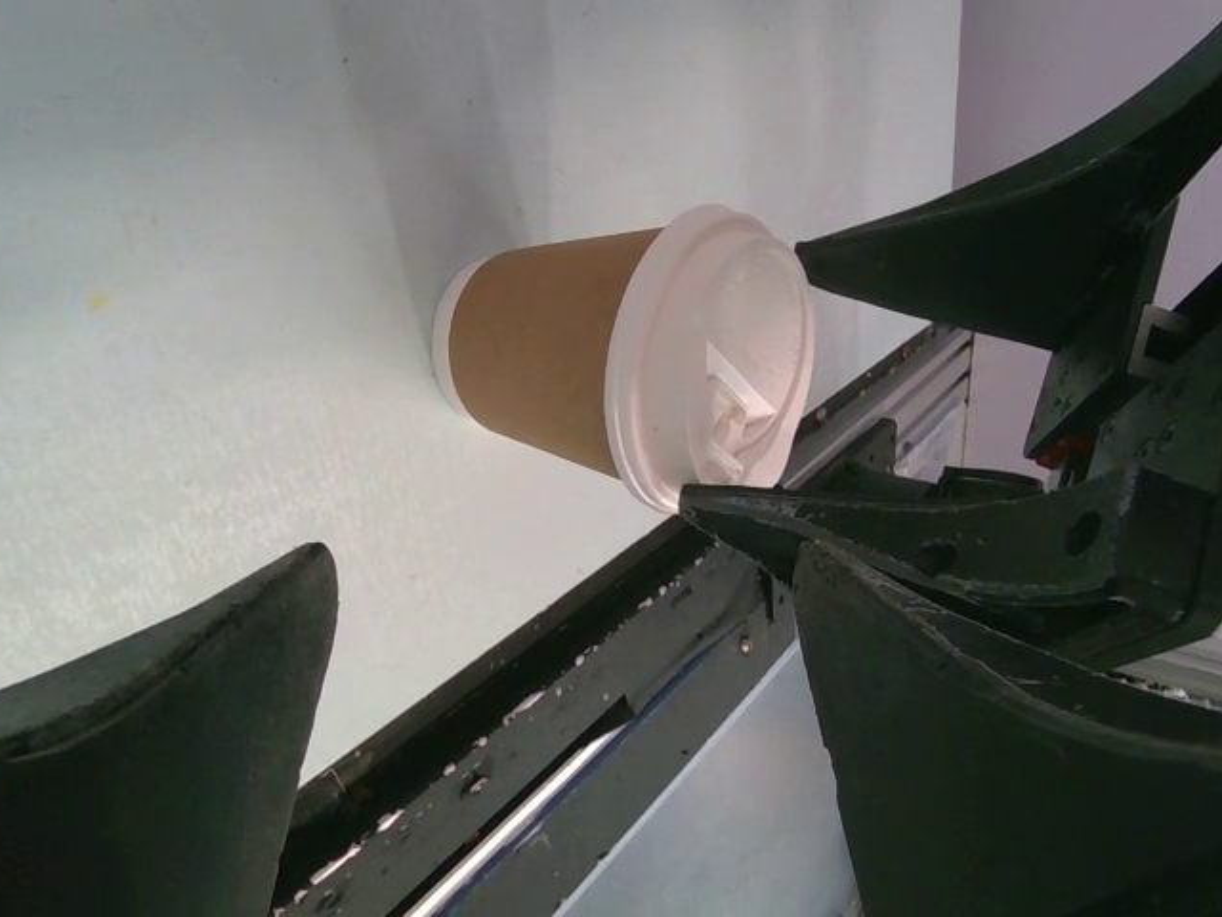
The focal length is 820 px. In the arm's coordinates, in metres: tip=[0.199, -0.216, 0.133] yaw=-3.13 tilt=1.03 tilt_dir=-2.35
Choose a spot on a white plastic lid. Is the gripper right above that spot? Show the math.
White plastic lid: at (711, 358)
Where the gripper would land: (219, 457)
Gap right in the image ≈ 0.089 m
Gap up in the image ≈ 0.027 m
Image right, in the arm's axes = (cos(yaw), sin(yaw)) = (cos(-3.13), sin(-3.13)) = (-1.000, -0.012)
Image up, in the arm's axes = (-sin(yaw), cos(yaw)) = (0.012, -1.000)
Move = gap right × image right + gap up × image up = 0.089 × (-1.000, -0.012) + 0.027 × (0.012, -1.000) = (-0.089, -0.028) m
Target = tip + move = (0.199, -0.216) + (-0.089, -0.028) = (0.110, -0.244) m
Distance to move = √((-0.089)² + (-0.028)²) = 0.093 m
Lined up (within 0.02 m)? 0.093 ≥ 0.02, so no
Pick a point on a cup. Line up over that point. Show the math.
Cup: at (619, 342)
Where the gripper would land: (219, 457)
Gap right in the image ≈ 0.061 m
Gap up in the image ≈ 0.032 m
Image right, in the arm's axes = (cos(yaw), sin(yaw)) = (cos(-3.13), sin(-3.13)) = (-1.000, -0.012)
Image up, in the arm's axes = (-sin(yaw), cos(yaw)) = (0.012, -1.000)
Move = gap right × image right + gap up × image up = 0.061 × (-1.000, -0.012) + 0.032 × (0.012, -1.000) = (-0.061, -0.033) m
Target = tip + move = (0.199, -0.216) + (-0.061, -0.033) = (0.138, -0.249) m
Distance to move = √((-0.061)² + (-0.033)²) = 0.069 m
Lined up before the move (within 0.02 m)? 0.069 ≥ 0.02, so no
